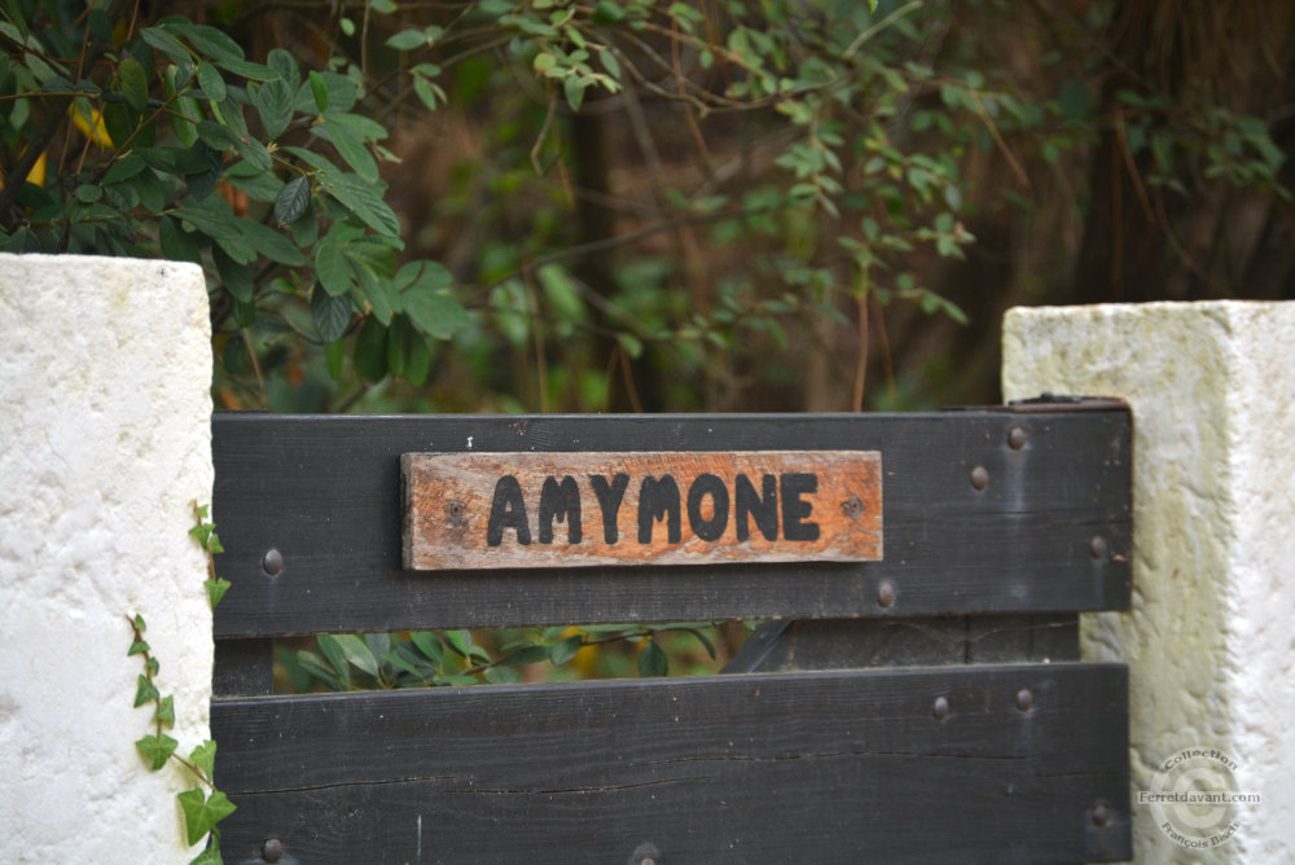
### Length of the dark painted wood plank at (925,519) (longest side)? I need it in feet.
3

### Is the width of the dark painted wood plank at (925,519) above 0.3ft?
Yes.

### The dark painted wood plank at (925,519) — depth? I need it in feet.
6

